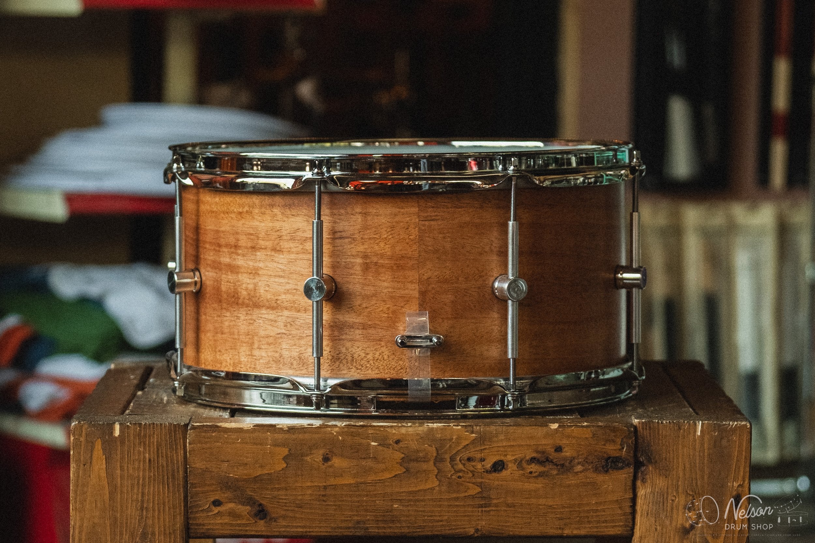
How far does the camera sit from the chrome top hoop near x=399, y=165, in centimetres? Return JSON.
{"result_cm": 118.5}
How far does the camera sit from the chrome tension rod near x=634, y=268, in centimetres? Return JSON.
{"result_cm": 127.9}
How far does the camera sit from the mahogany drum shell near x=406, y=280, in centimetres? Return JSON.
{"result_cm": 119.8}
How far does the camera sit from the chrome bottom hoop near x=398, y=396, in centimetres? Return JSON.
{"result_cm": 120.8}
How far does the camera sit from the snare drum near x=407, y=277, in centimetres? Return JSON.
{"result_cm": 119.8}
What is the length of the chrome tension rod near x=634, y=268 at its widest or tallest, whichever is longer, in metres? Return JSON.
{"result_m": 0.186}
